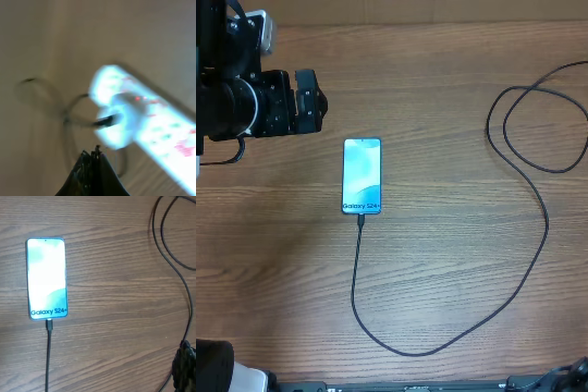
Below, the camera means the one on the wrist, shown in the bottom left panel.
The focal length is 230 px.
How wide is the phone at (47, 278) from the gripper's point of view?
Close to 7.9 cm.
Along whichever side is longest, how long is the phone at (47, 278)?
Around 15.9 cm, longest side.
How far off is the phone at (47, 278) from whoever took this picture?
Somewhere near 44.4 cm.
